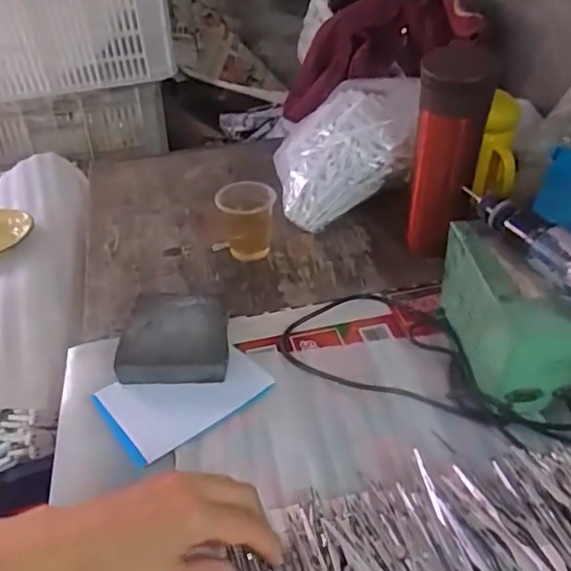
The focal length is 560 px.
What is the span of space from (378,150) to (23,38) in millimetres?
744

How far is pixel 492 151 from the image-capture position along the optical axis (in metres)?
0.682

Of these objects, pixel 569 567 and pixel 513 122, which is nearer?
pixel 569 567

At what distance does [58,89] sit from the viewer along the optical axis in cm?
107.8

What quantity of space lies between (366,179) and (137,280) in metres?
0.285

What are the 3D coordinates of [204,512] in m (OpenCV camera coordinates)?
(-0.049, 0.137, 0.339)

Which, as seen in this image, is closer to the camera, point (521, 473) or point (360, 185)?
point (521, 473)

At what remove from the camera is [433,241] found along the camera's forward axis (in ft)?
2.076

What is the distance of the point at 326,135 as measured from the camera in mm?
646

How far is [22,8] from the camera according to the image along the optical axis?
96.8 cm

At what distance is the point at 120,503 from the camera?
335 millimetres

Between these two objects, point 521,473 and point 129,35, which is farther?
point 129,35

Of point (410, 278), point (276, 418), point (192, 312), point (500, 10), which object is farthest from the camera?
point (500, 10)

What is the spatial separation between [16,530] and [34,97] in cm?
97.4

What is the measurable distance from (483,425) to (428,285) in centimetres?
18.5

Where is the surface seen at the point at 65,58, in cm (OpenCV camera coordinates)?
(-41.2, -42.3, 105.3)

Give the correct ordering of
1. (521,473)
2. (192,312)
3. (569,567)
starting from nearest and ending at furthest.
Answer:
1. (569,567)
2. (521,473)
3. (192,312)

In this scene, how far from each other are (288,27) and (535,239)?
1089 millimetres

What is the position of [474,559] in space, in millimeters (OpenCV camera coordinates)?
(117, 169, 347)

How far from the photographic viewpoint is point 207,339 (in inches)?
20.25

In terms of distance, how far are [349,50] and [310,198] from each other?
321 mm

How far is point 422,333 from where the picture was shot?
0.539 metres

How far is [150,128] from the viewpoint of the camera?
123.3 cm
